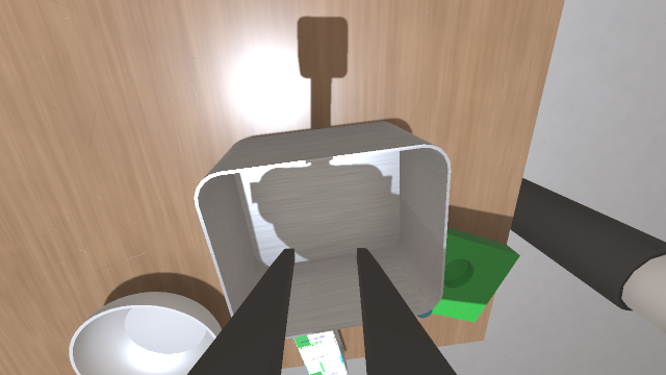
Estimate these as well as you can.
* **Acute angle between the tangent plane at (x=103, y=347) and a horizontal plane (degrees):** 51
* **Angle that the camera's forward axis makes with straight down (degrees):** 23
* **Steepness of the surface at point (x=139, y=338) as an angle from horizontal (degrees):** 0
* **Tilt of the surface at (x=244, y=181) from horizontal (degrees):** 0
